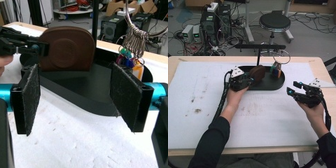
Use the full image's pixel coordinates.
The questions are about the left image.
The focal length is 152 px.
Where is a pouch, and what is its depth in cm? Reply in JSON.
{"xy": [65, 49], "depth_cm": 27.7}
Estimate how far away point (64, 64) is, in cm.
29.2
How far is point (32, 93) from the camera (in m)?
0.097
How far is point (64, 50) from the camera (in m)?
0.279
